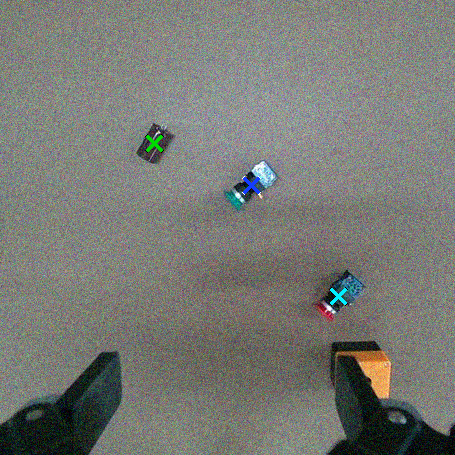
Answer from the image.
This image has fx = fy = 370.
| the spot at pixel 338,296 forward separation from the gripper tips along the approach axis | 15.5 inches |
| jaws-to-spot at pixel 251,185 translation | 0.3 inches right, then 3.1 inches up, then 14.9 inches forward |
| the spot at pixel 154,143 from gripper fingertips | 16.6 inches |
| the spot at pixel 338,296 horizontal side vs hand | right |
